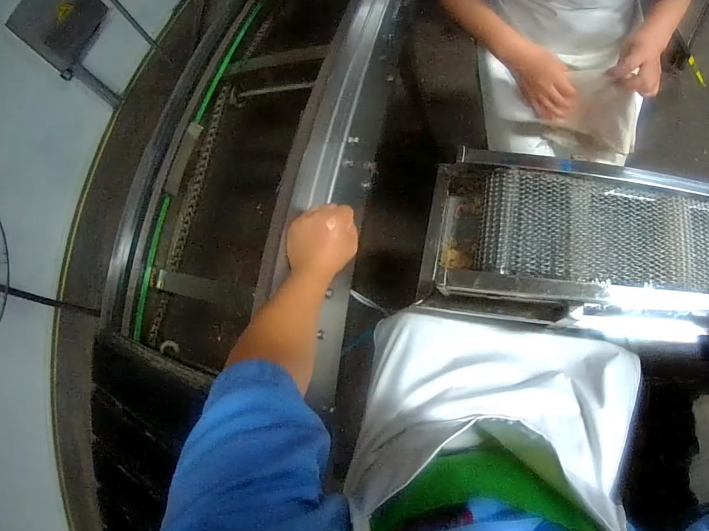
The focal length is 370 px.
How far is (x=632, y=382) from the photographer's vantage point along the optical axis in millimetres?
471

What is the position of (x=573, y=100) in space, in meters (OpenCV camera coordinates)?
(0.343, -0.269, 0.464)

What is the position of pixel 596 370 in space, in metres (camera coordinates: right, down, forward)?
(0.390, 0.182, 0.487)

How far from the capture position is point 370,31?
559 millimetres

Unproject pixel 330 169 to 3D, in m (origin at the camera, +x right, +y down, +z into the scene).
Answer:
(-0.038, -0.137, 0.515)

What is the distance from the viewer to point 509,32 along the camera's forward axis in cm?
46.9

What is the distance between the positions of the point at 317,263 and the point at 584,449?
0.459 meters

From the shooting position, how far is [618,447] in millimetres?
397

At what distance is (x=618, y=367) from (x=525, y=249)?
0.298 m

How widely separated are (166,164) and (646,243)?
2.828 feet

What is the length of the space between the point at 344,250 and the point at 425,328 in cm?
23.7

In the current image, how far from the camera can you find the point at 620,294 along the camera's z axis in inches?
15.43

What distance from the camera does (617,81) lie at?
390 mm

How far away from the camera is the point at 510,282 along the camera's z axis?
448 millimetres

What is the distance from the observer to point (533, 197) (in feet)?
1.515

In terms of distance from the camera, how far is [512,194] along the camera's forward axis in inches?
18.68
